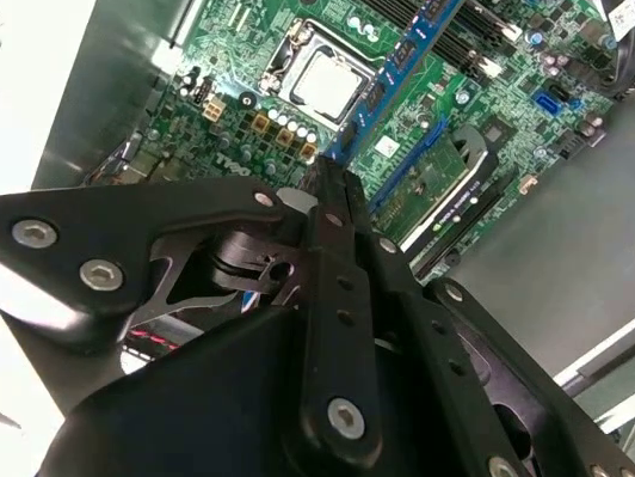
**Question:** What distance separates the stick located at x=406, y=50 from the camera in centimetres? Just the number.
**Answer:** 17.9

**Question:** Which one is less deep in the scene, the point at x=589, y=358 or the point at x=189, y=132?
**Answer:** point at x=589, y=358

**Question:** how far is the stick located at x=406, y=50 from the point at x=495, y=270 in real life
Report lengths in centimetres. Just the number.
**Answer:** 19.3

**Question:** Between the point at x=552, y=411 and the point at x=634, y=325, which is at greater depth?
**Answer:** point at x=634, y=325

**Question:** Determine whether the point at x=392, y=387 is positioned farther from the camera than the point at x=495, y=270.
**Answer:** No

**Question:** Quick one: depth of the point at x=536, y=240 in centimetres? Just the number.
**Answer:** 30.4

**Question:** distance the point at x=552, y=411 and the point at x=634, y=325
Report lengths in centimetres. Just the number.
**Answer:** 12.8

